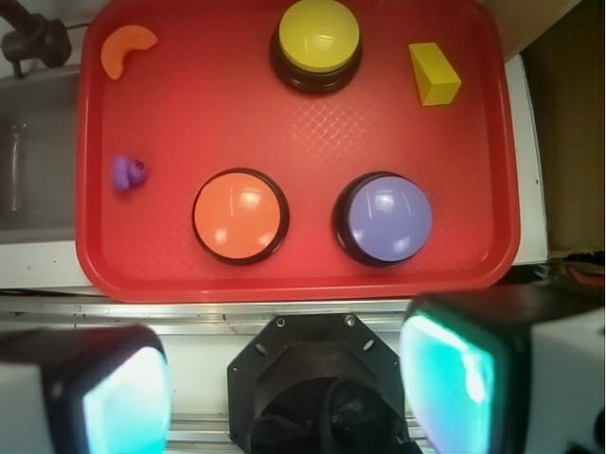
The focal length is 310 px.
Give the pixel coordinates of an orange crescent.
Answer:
(124, 47)

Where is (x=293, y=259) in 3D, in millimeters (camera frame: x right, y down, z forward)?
(5, 27, 303)

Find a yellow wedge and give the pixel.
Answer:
[435,72]

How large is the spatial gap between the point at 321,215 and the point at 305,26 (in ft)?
0.574

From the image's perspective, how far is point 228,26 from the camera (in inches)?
12.35

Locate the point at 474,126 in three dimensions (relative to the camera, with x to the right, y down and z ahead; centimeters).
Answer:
(19.3, -10.9, 31.1)

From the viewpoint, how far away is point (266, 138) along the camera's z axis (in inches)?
12.17

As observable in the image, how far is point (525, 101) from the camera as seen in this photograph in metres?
0.319

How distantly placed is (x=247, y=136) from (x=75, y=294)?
232 mm

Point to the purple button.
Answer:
(383, 217)

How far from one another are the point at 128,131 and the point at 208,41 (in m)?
0.125

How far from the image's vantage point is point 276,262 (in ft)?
0.993

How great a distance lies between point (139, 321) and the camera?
296mm

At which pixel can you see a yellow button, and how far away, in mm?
[318,39], 277 mm

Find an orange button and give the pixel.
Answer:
[239, 215]

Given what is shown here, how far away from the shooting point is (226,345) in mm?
301

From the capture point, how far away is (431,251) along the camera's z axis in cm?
30.3

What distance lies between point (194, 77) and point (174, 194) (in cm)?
12.2

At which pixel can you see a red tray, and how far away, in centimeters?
(207,96), 31.1 centimeters

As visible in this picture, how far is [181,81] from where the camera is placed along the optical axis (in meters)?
0.311
